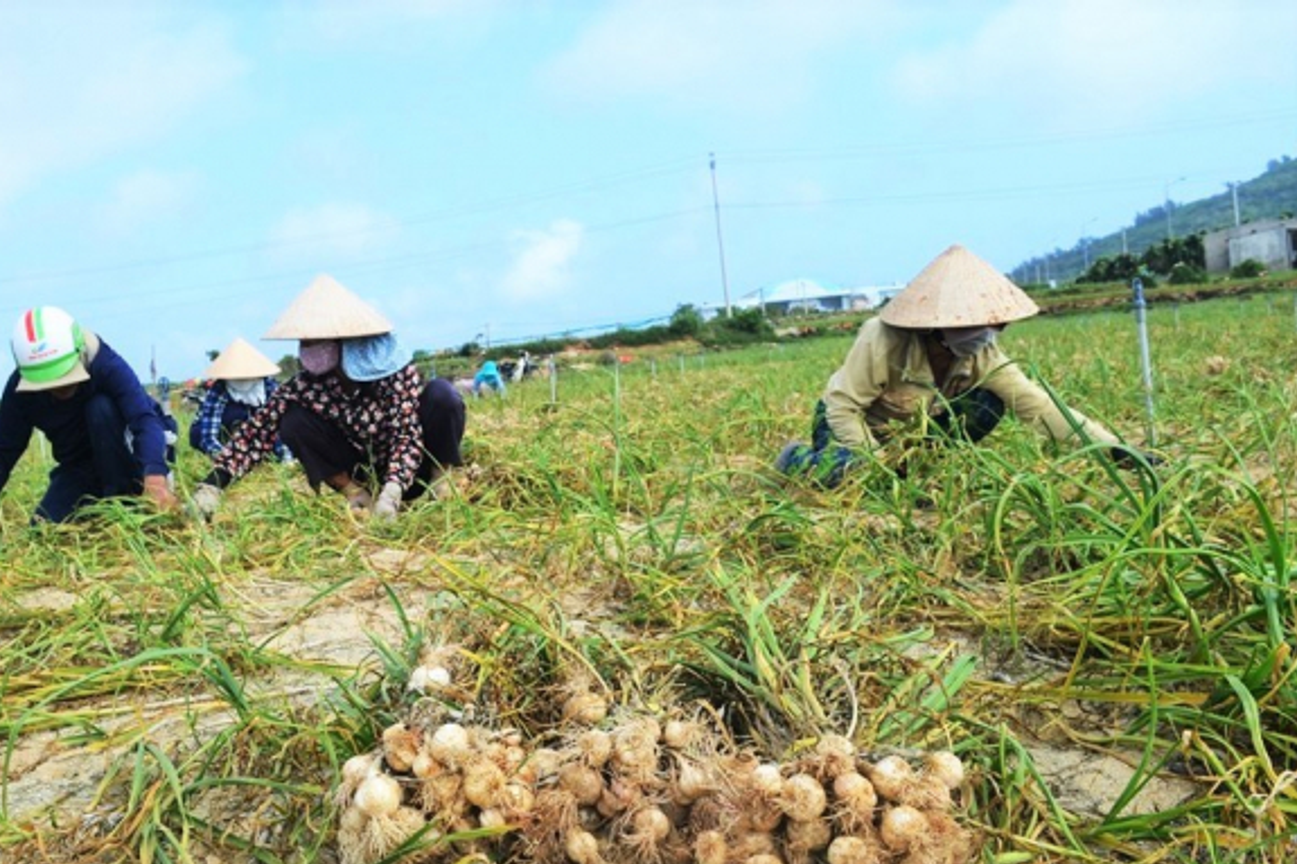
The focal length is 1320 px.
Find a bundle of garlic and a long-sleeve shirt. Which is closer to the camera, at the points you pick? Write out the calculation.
Bundle of garlic: pixel (675, 817), depth ~ 180.0 cm
Long-sleeve shirt: pixel (916, 391), depth ~ 343.8 cm
Compare the depths: 180.0 < 343.8
Answer: bundle of garlic
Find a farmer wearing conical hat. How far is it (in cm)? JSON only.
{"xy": [934, 373], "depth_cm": 343.5}
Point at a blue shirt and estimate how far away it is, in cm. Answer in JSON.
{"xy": [64, 427], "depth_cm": 374.8}
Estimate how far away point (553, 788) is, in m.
1.82
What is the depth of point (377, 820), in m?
1.78
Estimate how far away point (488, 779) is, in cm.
179.5
